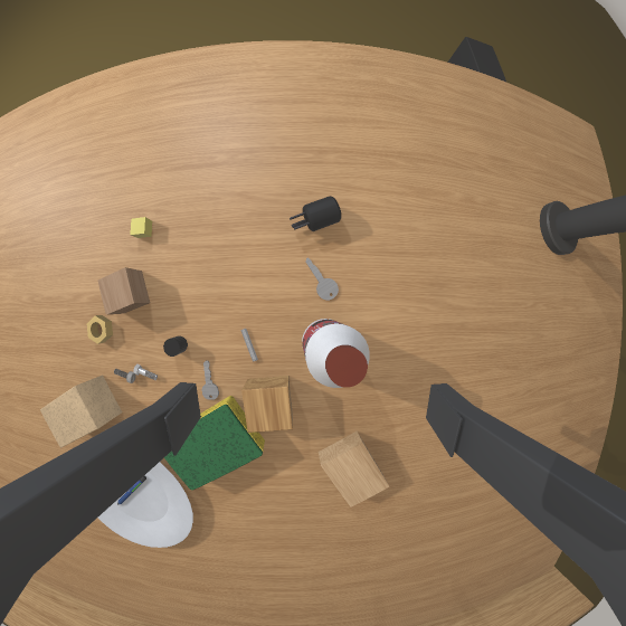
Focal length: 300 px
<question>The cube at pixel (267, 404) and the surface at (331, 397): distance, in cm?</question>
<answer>About 9.0 cm</answer>
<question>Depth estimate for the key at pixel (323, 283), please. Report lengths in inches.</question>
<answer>About 13.9 in</answer>
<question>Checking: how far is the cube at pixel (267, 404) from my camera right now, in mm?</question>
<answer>About 308 mm</answer>
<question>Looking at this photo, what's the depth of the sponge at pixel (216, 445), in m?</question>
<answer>About 0.316 m</answer>
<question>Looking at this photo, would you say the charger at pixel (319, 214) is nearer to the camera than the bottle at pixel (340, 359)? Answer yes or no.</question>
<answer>No</answer>
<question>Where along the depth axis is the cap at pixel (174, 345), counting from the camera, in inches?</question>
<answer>About 12.6 in</answer>
